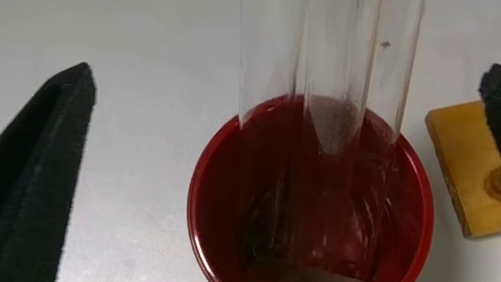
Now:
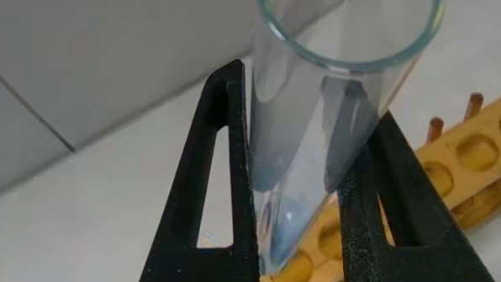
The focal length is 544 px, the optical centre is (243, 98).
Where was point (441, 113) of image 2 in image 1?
out of view
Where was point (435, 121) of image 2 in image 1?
out of view
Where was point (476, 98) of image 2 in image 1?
out of view
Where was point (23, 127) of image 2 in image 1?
out of view
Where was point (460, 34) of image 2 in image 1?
out of view
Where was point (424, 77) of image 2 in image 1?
out of view
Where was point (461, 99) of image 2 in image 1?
out of view
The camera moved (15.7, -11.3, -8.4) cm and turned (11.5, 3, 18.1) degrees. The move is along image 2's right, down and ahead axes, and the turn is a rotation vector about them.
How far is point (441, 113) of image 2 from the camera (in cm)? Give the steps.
In image 1: out of view, so can't triangulate
Estimated depth ≈ 40.4 cm
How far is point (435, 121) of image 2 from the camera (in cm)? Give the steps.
In image 1: out of view, so can't triangulate
Estimated depth ≈ 32.2 cm
